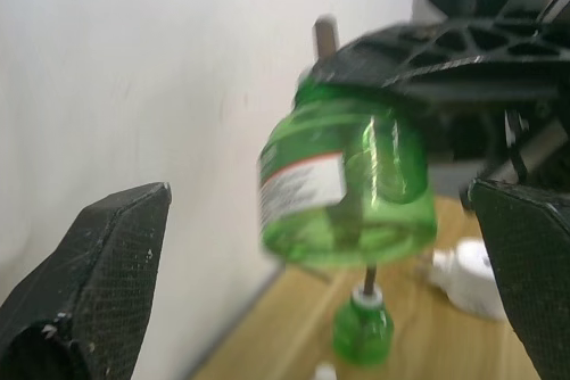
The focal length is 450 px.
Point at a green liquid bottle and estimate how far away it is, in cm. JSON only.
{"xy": [345, 189], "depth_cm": 10.3}
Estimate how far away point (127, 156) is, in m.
0.212
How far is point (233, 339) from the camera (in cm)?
34.0
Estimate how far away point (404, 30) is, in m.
0.123
